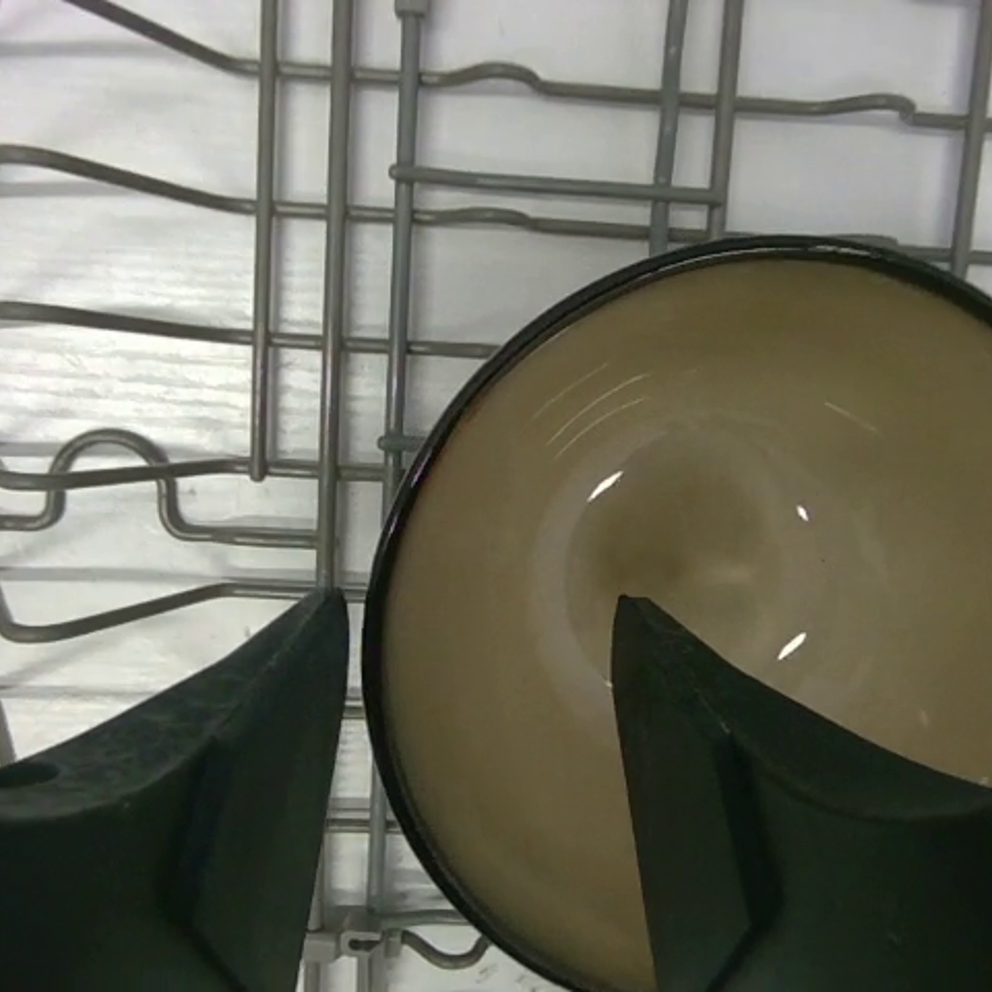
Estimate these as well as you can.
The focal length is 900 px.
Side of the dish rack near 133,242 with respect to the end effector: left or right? left
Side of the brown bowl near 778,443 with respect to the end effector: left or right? right
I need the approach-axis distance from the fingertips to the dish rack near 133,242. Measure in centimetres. roughly 8.8 centimetres
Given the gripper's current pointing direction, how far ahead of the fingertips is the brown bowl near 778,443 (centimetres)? roughly 3.2 centimetres
